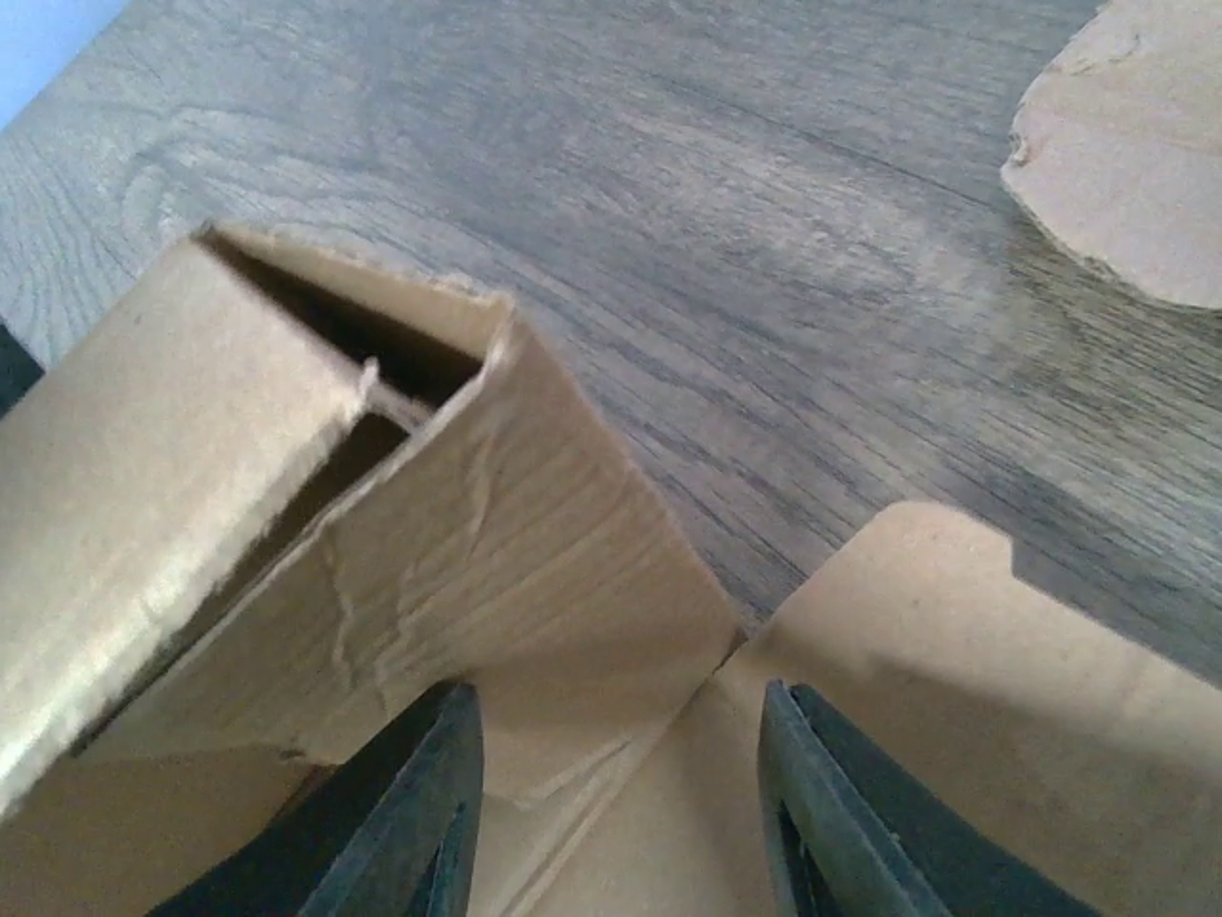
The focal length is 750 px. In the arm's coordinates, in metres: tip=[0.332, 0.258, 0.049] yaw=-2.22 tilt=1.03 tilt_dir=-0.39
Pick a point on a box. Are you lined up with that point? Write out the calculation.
Box: pixel (312, 488)
Going straight down, the gripper lands at: (700, 766)
Gap right in the picture ≈ -0.006 m
Gap up in the picture ≈ 0.009 m
Picture right, in the arm's axes = (cos(yaw), sin(yaw)) = (cos(-2.22), sin(-2.22)) = (-0.605, -0.797)
Picture up, in the arm's axes = (-sin(yaw), cos(yaw)) = (0.797, -0.605)
Move = gap right × picture right + gap up × picture up = -0.006 × (-0.605, -0.797) + 0.009 × (0.797, -0.605) = (0.011, -0.001) m
Goal = tip + move = (0.332, 0.258) + (0.011, -0.001) = (0.343, 0.257) m
Length of the move = √(0.011² + (-0.001)²) = 0.011 m
Lined up (within 0.02 m)? 0.011 < 0.02, so yes
